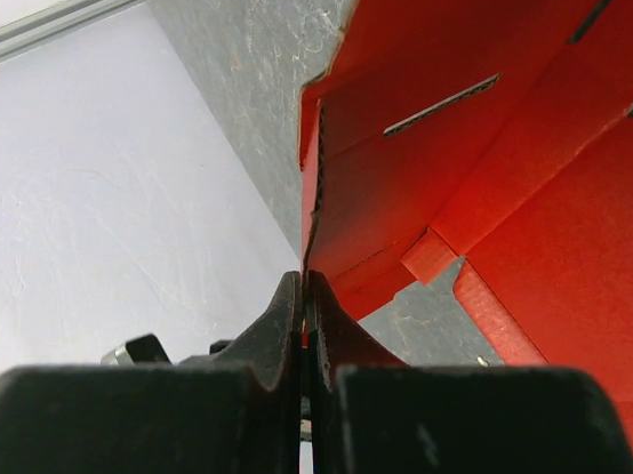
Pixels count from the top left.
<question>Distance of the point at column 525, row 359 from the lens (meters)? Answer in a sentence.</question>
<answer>The distance between the lens and the point at column 525, row 359 is 0.188 m.</answer>
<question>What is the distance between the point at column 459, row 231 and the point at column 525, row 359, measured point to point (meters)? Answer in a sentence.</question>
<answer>Between the point at column 459, row 231 and the point at column 525, row 359, the distance is 0.061 m.</answer>
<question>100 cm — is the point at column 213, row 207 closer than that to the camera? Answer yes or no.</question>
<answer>Yes</answer>
